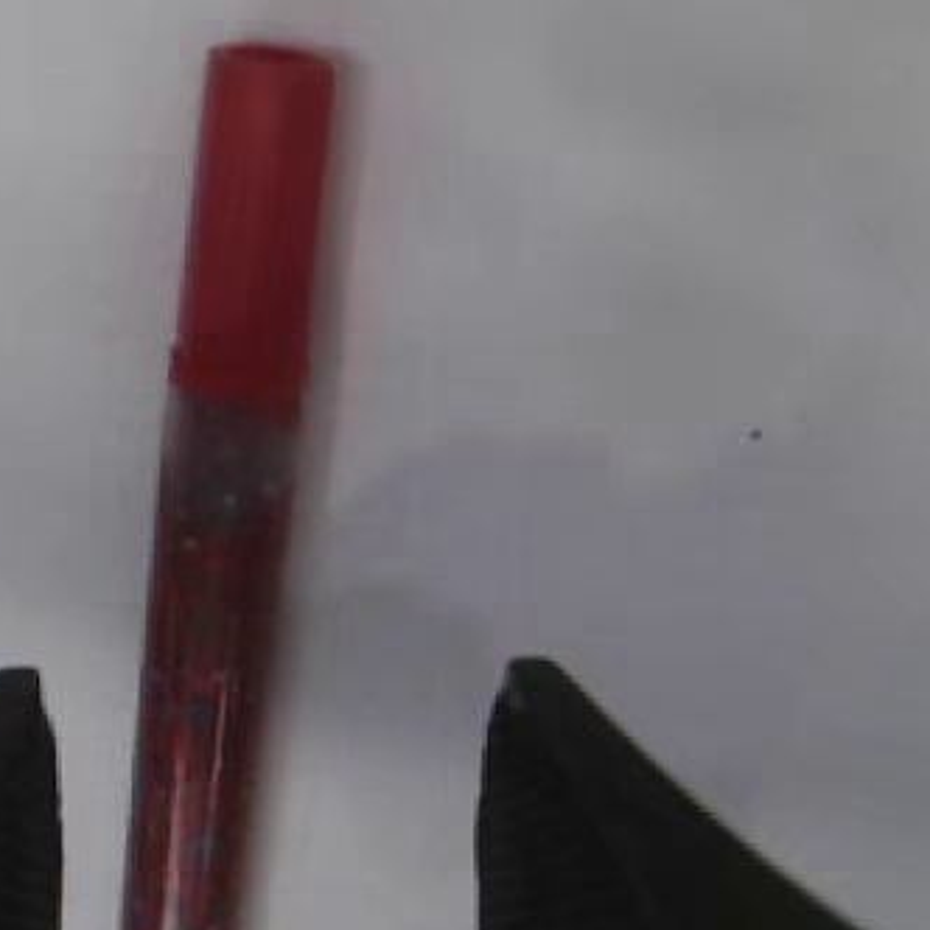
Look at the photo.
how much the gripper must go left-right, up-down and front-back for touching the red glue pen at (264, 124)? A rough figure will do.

0.00 m to the right; 0.05 m up; 0.02 m forward

